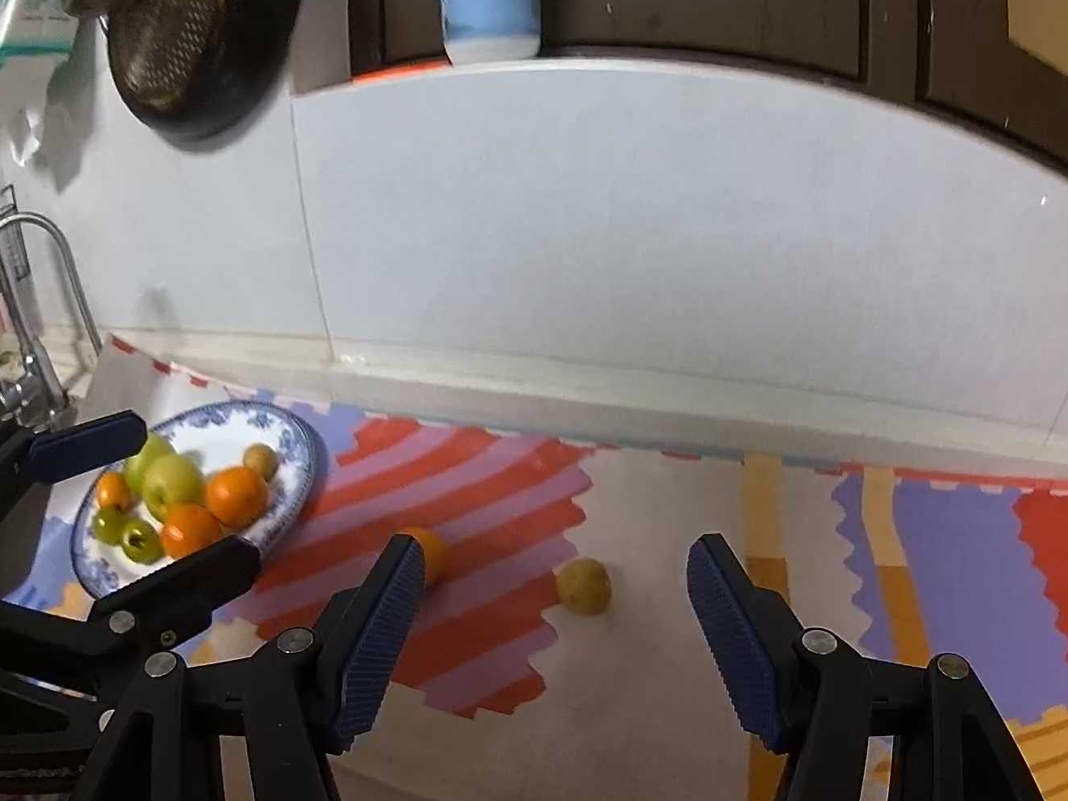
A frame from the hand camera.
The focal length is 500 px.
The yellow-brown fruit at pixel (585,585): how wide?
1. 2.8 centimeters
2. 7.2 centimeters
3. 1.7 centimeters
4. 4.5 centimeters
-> 1. 2.8 centimeters
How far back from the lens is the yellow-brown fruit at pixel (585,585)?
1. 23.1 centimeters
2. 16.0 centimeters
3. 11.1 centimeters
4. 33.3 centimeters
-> 1. 23.1 centimeters
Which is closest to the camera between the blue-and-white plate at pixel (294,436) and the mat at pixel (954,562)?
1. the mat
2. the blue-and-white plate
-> 1. the mat
